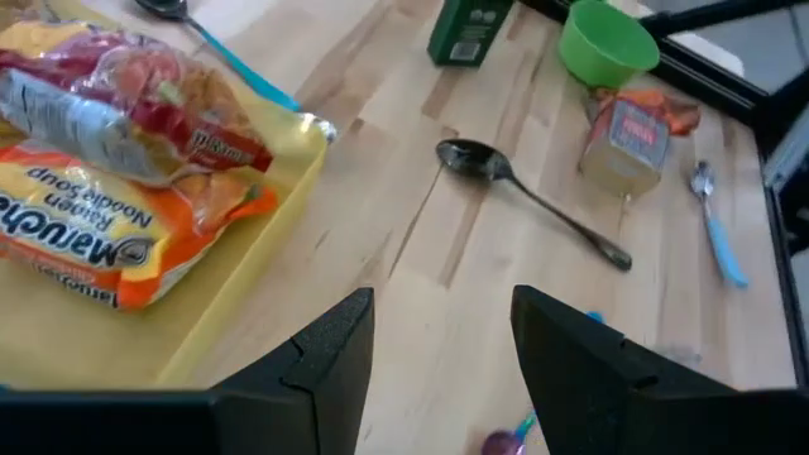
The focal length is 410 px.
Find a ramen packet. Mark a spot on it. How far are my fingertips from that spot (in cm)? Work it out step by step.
Where the fingertips would meet: pixel (446, 303), depth: about 11.0 cm
Ramen packet: pixel (114, 234), depth: about 20.7 cm
Forward = object depth - fingertip depth = 20.7 - 11.0 = 9.7 cm
Right of the fingertips: about -16.0 cm
Down from the fingertips: about -1.8 cm
Distance = sqrt(forward^2 + right^2 + down^2) = sqrt(9.7^2 + (-16.0)^2 + (-1.8)^2) = 18.8 cm
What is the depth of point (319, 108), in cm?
36.0
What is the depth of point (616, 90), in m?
0.491
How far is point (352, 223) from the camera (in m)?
0.313
